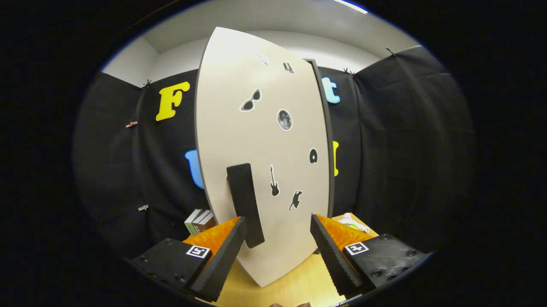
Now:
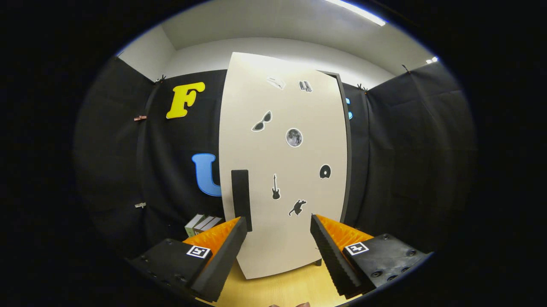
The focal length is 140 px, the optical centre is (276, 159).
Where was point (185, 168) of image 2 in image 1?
[180, 166]
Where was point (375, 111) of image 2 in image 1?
[363, 93]
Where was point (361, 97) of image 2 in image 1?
[348, 80]
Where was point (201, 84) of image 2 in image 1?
[186, 84]
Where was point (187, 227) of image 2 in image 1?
[186, 222]
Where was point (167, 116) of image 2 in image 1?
[157, 118]
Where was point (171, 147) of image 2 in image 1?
[164, 148]
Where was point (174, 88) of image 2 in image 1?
[160, 91]
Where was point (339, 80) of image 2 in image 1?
[314, 66]
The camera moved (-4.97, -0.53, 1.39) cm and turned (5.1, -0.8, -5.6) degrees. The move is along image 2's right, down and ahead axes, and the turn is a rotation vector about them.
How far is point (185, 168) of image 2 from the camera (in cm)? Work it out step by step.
Same point in image 1: (180, 166)
Lens distortion: too large to triangulate
Depth by eye ~ 77.3 cm
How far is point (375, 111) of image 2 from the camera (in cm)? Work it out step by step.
Same point in image 1: (363, 93)
Lens distortion: too large to triangulate
Depth by eye ~ 101.6 cm
